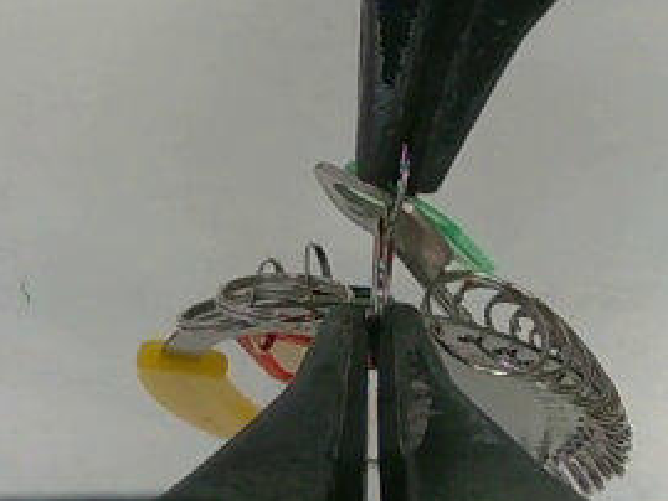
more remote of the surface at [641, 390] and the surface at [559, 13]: surface at [559, 13]
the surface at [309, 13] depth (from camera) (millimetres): 385
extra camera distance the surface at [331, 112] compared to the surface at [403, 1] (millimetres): 265
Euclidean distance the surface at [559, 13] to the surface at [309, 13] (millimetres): 99
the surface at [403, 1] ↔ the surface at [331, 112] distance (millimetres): 266
